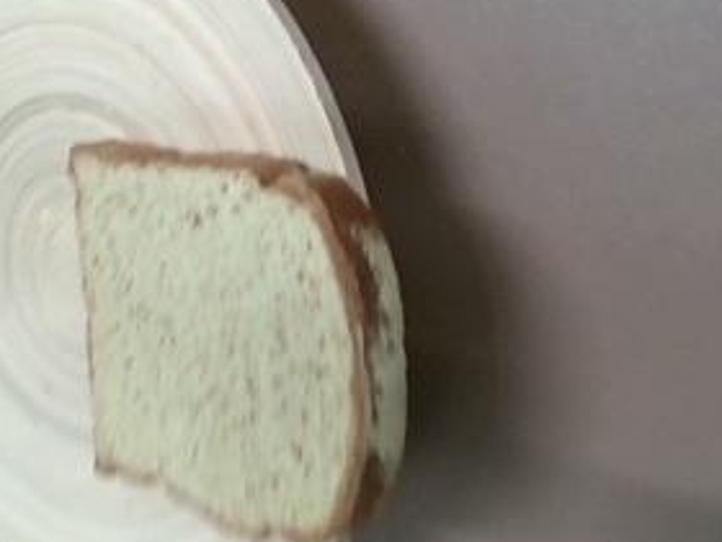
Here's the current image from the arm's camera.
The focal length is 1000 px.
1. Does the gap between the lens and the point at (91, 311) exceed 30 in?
no
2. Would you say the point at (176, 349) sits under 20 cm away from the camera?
no
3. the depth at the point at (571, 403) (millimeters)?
287 mm
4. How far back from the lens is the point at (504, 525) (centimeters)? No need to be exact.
31 cm
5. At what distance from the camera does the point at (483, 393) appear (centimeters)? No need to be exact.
30 cm
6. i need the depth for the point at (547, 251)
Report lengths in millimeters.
283 mm
